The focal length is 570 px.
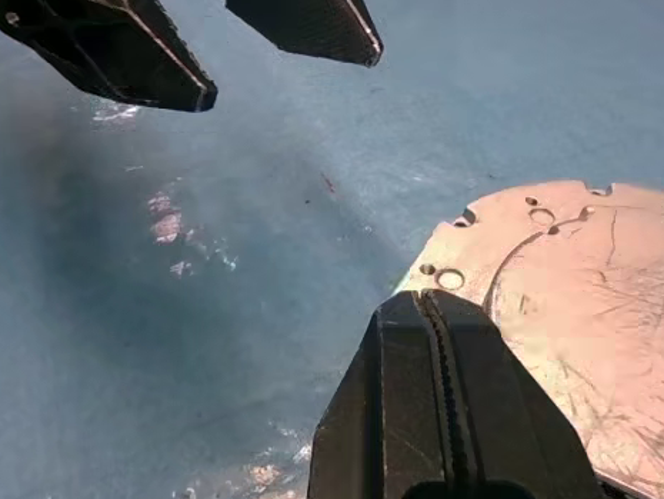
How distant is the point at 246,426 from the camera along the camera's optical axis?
16.0 centimetres

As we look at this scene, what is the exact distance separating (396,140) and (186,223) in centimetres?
9.8

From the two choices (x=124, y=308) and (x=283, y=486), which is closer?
(x=283, y=486)

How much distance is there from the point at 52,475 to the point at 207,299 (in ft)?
0.222

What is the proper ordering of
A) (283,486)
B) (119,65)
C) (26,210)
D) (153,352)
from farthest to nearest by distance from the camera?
(26,210)
(153,352)
(283,486)
(119,65)

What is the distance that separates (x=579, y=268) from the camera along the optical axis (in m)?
0.110

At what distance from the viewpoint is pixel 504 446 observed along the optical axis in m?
0.062

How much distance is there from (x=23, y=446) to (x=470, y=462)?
0.486 feet

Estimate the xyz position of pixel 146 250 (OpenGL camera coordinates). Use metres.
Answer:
(-0.069, -0.001, -0.213)

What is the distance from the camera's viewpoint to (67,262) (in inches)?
8.34

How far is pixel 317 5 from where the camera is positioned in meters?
0.141

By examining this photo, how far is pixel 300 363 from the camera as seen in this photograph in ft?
0.569

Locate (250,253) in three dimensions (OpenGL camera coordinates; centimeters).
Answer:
(-3.0, -0.2, -20.8)

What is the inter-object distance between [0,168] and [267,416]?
0.593 feet

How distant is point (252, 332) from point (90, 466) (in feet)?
0.192

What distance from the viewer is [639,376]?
3.60 inches

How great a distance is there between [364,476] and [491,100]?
0.241m

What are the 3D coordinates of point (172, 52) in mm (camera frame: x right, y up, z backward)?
(-27, 34, -97)

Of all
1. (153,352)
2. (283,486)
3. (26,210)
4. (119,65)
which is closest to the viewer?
(119,65)

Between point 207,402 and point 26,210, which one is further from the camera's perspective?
point 26,210

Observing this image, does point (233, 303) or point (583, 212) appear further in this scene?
point (233, 303)

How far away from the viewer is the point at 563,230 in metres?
0.118

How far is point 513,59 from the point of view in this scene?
298mm
